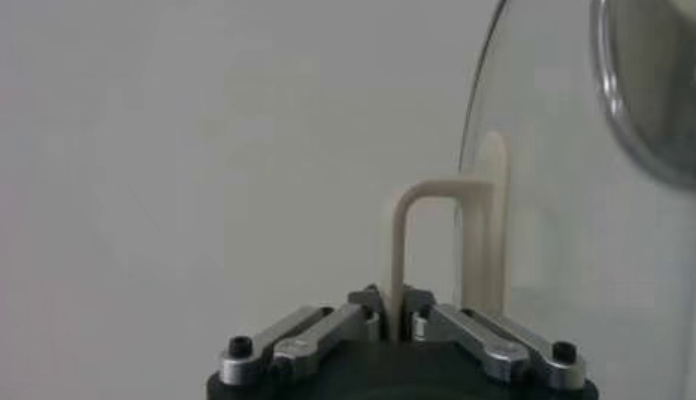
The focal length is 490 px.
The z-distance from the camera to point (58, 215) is 621 mm.
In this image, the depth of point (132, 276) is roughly 617 mm.
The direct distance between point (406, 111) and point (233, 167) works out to 213 mm.
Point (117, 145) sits 600 mm from the camera.
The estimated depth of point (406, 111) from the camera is 550 mm.
